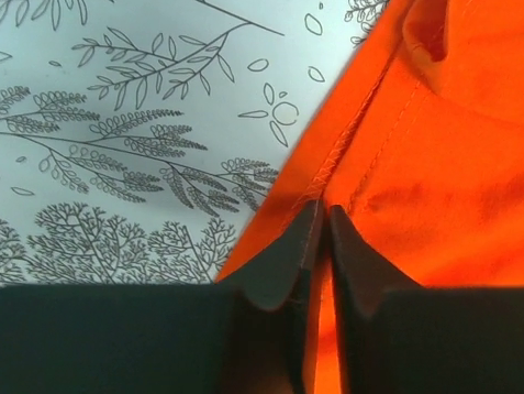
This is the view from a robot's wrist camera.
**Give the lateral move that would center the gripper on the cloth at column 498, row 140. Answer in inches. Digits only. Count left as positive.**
-2.4

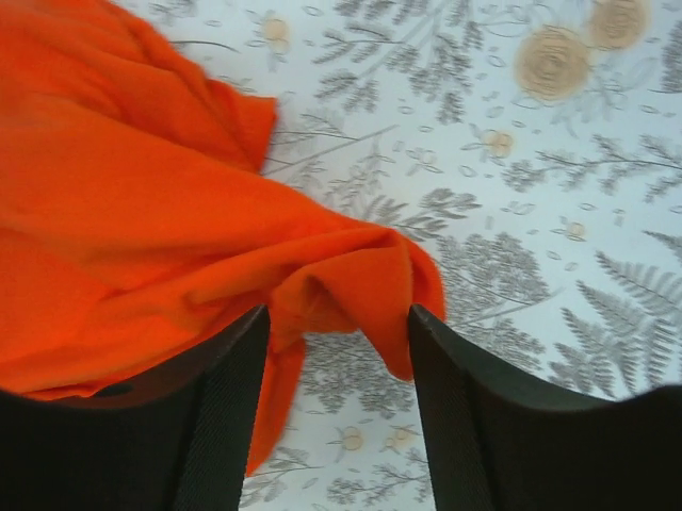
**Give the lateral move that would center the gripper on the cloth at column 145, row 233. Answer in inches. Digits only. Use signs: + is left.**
+3.7

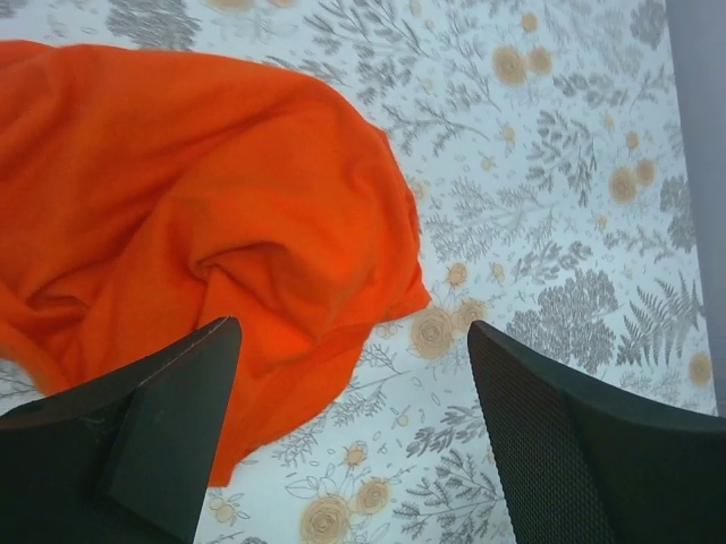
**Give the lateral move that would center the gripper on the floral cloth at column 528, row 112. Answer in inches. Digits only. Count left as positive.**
-6.6

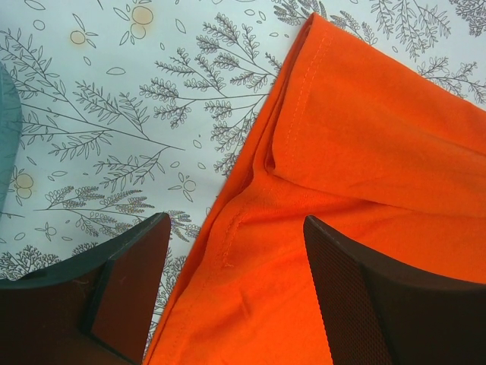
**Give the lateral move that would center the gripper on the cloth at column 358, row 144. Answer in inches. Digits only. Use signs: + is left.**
-3.5

